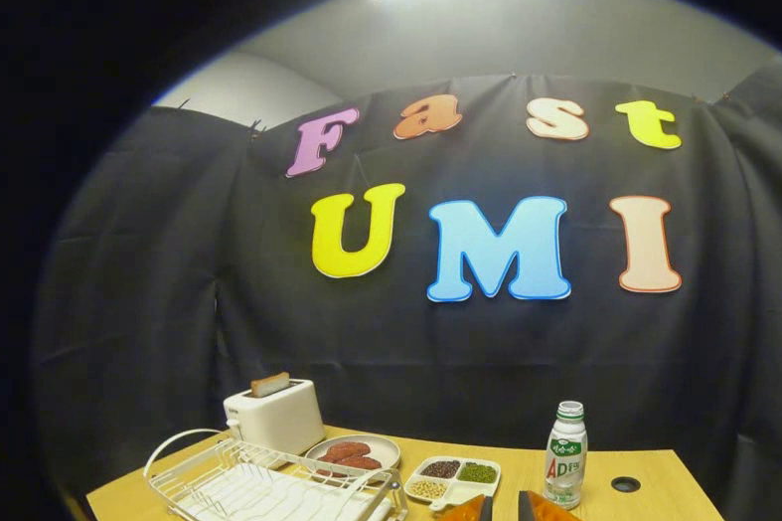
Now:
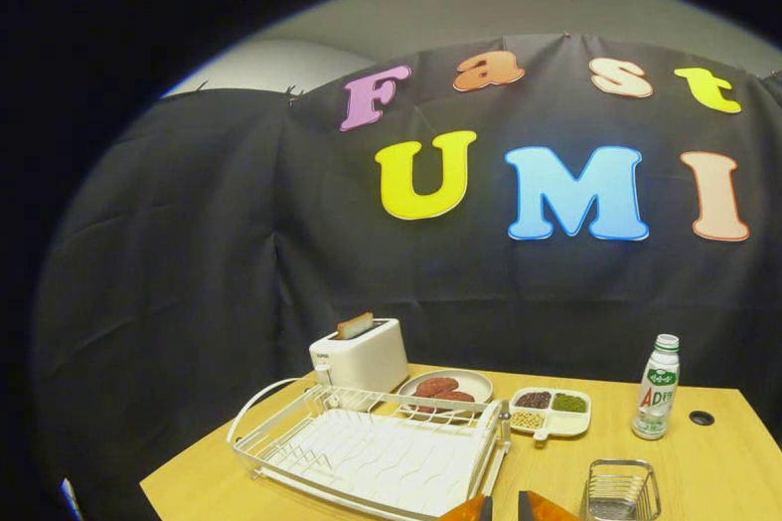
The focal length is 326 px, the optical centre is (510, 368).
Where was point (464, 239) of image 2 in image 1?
[386, 299]
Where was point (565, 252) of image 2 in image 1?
[485, 313]
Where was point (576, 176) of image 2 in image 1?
[498, 232]
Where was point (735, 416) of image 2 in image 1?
[666, 479]
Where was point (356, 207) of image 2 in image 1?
[289, 260]
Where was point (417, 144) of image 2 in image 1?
[350, 197]
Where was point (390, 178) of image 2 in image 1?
[321, 232]
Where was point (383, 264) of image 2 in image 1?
[308, 322]
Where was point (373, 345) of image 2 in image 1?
[283, 404]
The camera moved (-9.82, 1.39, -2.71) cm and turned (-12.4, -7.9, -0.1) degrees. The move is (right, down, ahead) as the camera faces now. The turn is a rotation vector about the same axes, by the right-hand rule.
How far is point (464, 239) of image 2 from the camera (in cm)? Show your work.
Match in image 1: (386, 299)
Lens distortion: too large to triangulate
Depth by eye ≈ 78.3 cm
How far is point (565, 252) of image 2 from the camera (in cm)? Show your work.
Match in image 1: (485, 313)
Lens distortion: too large to triangulate
Depth by eye ≈ 74.9 cm
